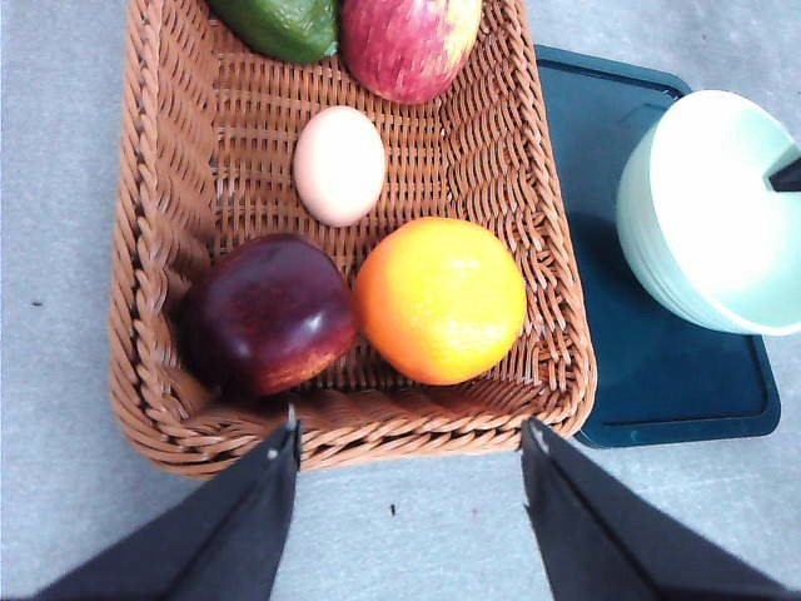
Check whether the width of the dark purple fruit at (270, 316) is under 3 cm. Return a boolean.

False

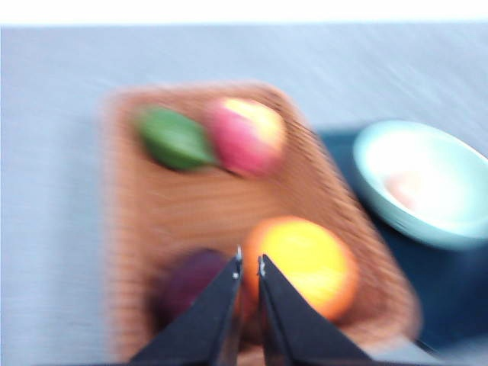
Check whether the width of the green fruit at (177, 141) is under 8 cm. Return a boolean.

True

